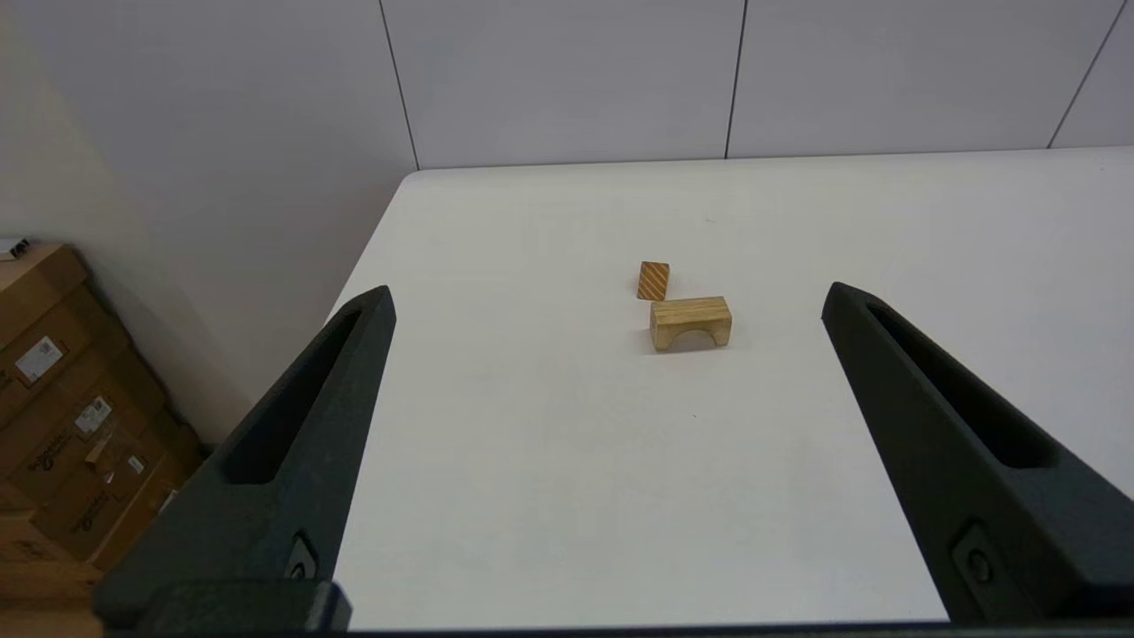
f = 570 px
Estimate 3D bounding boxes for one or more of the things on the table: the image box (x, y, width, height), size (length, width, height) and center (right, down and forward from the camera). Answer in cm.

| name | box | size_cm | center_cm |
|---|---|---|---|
| small brown wooden block | [650, 296, 82, 56] | [6.1, 2.6, 3.3] | [9.8, 0.7, 46.1] |

